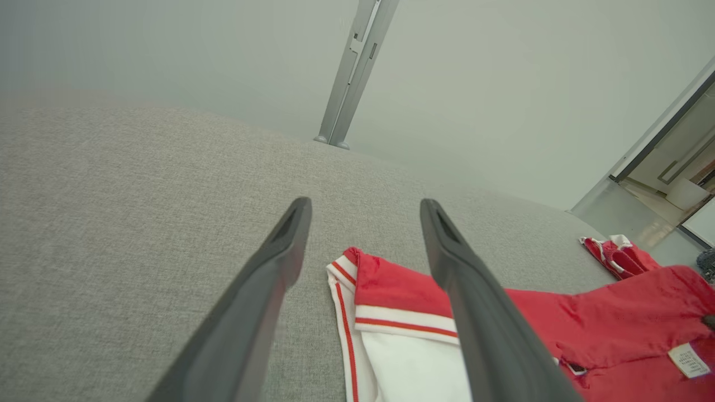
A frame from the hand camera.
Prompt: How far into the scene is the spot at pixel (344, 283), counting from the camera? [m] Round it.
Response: 0.21m

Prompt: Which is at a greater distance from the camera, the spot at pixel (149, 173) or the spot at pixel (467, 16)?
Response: The spot at pixel (467, 16)

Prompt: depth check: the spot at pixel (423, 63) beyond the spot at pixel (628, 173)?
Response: No

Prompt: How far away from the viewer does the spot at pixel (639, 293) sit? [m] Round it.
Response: 0.31m

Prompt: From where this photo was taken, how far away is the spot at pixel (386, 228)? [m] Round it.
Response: 0.30m

